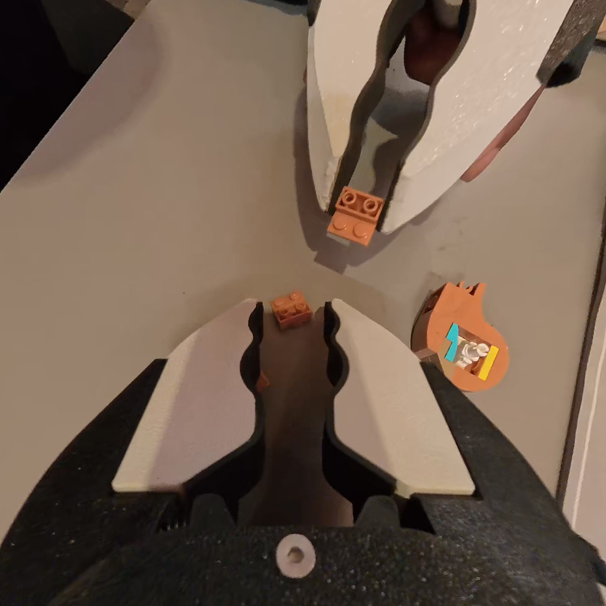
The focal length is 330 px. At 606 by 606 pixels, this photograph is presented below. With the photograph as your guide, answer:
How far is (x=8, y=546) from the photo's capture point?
49 mm

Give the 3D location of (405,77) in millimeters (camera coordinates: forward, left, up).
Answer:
(217, -63, 136)

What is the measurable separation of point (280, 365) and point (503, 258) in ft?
0.420

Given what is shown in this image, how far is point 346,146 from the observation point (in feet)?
0.366

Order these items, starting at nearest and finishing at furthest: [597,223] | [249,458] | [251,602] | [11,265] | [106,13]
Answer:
[251,602], [249,458], [11,265], [597,223], [106,13]

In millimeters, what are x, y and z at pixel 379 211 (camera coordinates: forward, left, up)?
(118, -26, 30)

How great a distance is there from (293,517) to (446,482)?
0.091 m

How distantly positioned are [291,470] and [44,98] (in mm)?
253

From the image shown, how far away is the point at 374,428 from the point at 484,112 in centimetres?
9.3

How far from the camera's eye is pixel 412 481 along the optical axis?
6.2 cm

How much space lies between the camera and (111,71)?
206 mm

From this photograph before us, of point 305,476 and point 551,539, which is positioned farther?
point 305,476

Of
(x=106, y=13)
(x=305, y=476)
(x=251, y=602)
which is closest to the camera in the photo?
(x=251, y=602)

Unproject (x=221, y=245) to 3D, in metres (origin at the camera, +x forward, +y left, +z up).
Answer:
(0.171, 0.042, 0.028)

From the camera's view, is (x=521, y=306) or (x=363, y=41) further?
(x=521, y=306)

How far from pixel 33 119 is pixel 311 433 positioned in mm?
235

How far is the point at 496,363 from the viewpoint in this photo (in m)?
0.141

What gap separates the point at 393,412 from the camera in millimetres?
77

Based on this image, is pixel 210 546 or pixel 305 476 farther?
pixel 305 476

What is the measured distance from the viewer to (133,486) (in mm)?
59

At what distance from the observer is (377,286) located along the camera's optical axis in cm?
16.8

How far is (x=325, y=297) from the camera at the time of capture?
164 millimetres

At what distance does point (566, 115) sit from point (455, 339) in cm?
17.3
